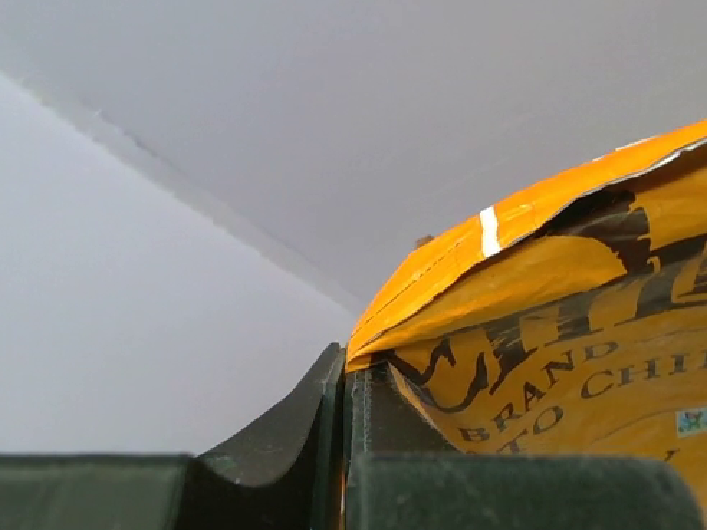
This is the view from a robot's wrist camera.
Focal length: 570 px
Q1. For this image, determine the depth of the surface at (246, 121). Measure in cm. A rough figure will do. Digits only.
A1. 56

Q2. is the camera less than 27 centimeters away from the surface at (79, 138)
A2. No

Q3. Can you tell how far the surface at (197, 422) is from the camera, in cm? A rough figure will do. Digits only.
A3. 50

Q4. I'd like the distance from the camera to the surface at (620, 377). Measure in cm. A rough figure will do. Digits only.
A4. 15

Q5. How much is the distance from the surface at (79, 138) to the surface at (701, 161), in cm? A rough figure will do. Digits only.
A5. 55

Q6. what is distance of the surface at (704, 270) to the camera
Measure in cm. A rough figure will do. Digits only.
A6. 12

